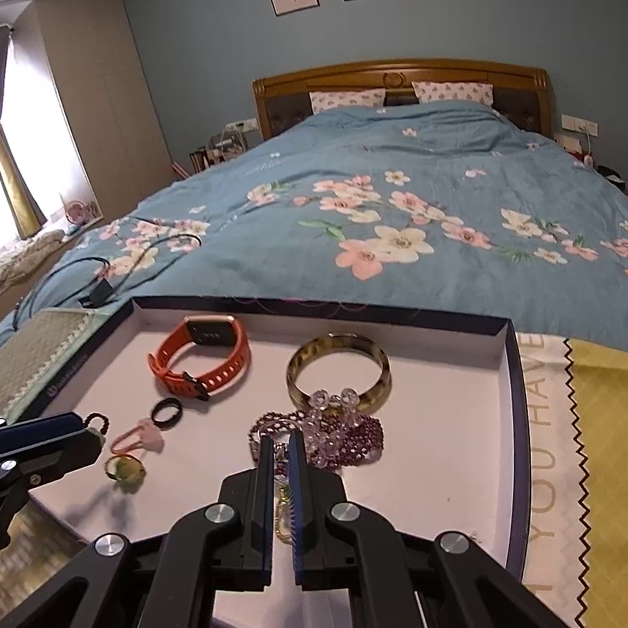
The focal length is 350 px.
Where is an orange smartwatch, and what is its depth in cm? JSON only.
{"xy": [213, 328], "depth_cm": 24.5}
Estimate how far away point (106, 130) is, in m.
1.91
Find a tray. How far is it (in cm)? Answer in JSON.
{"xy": [455, 462], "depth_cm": 15.2}
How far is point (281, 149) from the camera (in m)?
1.33
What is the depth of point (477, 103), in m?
1.18
